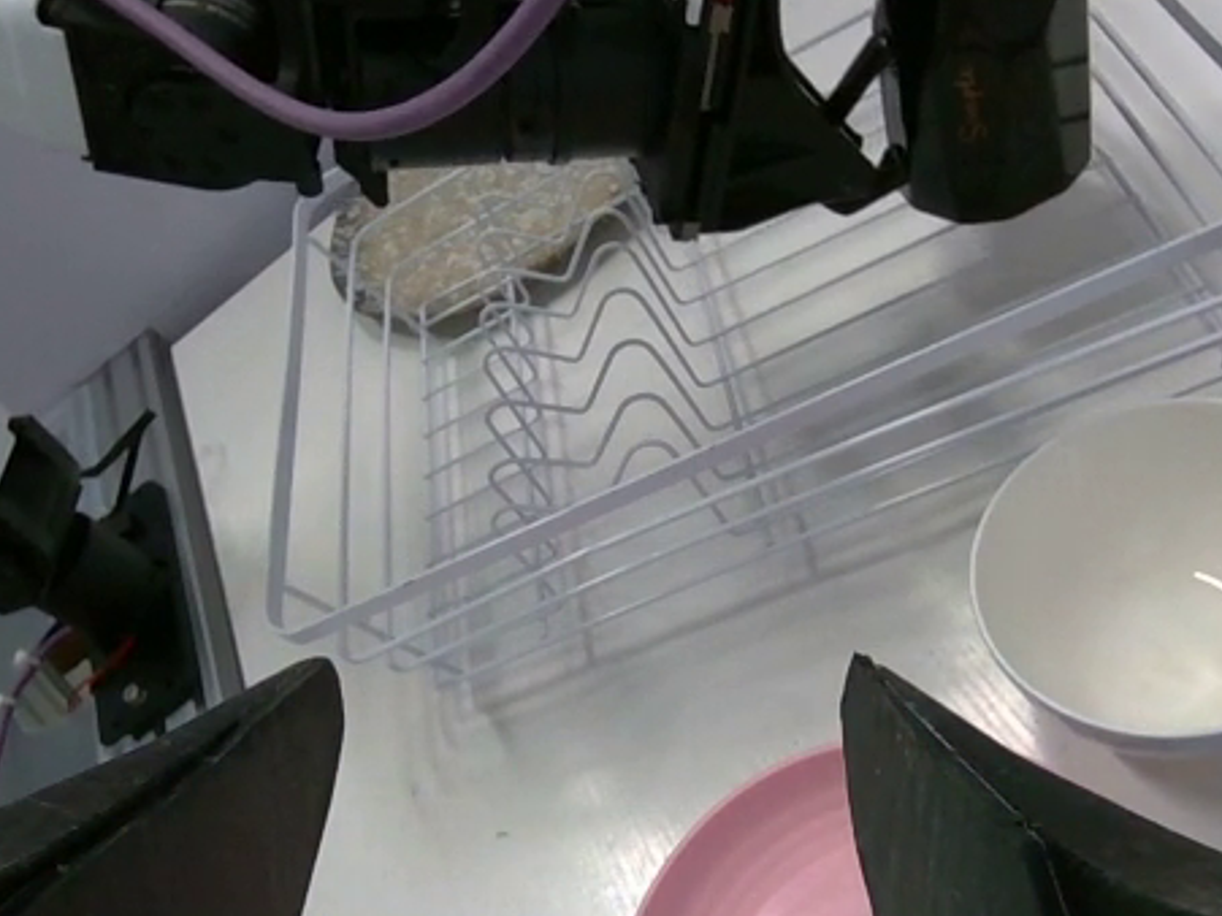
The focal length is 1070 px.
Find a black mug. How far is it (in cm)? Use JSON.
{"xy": [979, 17], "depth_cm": 37.2}
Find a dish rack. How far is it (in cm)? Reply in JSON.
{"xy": [570, 445], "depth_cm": 56.8}
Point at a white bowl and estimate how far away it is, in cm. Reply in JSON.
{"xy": [1190, 562], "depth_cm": 36.3}
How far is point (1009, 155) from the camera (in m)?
0.411
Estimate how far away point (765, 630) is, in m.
0.455
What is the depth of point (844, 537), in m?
0.459
